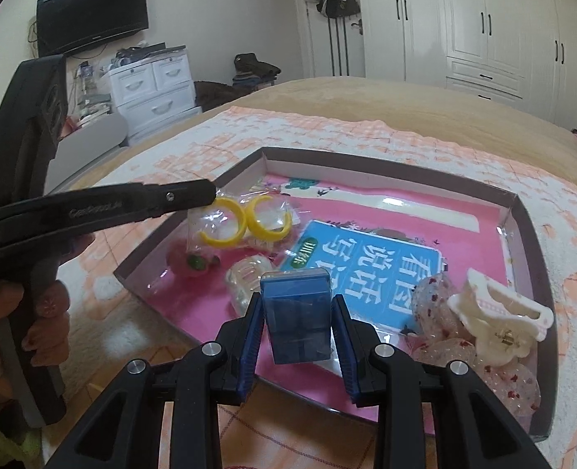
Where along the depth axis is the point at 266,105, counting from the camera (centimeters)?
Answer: around 69 cm
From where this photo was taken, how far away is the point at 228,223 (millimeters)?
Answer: around 182 mm
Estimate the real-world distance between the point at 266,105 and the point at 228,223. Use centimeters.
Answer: around 64 cm
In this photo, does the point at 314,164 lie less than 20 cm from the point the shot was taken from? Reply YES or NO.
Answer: NO
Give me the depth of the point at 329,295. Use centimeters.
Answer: around 10 cm
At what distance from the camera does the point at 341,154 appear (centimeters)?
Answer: around 26 cm
